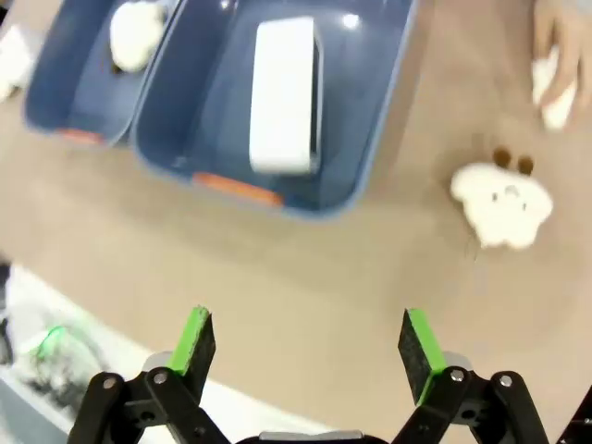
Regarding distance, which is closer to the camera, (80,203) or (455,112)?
(455,112)

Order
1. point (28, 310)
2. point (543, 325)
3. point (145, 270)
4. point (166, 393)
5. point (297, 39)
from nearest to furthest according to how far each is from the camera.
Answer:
1. point (166, 393)
2. point (297, 39)
3. point (543, 325)
4. point (145, 270)
5. point (28, 310)

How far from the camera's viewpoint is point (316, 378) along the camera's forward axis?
34.8 centimetres

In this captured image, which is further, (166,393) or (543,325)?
(543,325)

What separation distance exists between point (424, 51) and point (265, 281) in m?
0.297

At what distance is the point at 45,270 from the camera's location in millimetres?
418

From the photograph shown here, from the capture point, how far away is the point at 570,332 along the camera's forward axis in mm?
287

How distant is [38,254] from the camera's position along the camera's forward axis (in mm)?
420

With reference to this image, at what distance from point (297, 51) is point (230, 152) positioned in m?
0.134

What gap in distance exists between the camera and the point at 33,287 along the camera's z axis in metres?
0.621

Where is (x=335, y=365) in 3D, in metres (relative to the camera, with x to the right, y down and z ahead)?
(0.042, 0.150, 0.343)

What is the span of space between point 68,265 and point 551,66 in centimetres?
65.6

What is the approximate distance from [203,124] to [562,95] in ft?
1.252

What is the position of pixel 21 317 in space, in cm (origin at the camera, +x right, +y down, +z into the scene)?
(-62.1, 20.1, 55.3)

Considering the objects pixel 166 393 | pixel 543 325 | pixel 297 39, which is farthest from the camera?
pixel 543 325

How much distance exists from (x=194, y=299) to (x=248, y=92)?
0.238 meters

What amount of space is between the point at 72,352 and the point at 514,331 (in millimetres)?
824

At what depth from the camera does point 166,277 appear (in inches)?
14.69

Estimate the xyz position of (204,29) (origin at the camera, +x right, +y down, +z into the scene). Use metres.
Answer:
(-0.092, -0.200, 0.286)

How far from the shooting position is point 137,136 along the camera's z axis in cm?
25.9

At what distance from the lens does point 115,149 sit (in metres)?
0.373

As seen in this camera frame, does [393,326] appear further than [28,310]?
No

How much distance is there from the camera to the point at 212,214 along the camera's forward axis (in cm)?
35.5
